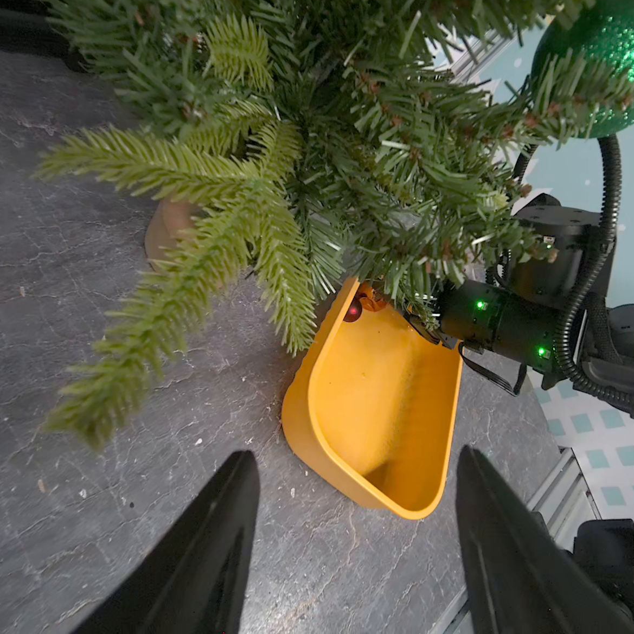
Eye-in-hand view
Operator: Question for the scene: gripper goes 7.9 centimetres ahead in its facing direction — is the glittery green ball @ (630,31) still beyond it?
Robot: Yes.
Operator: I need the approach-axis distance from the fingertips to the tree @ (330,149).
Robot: 0.12 metres.
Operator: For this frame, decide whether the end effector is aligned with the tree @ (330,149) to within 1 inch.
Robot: No.
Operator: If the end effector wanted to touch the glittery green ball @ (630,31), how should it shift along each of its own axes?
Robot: Right: 0.11 metres, then up: 0.11 metres, then forward: 0.11 metres.
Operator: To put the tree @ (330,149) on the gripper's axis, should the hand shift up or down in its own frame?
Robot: Up.
